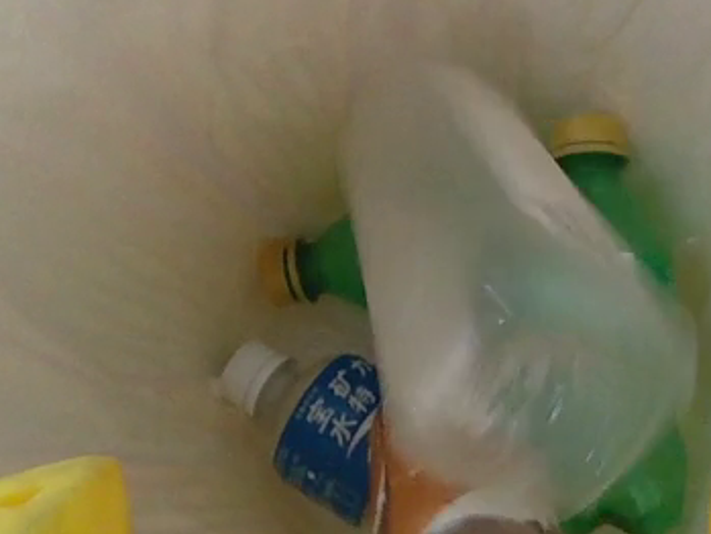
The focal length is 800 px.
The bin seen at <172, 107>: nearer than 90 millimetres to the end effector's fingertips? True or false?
False
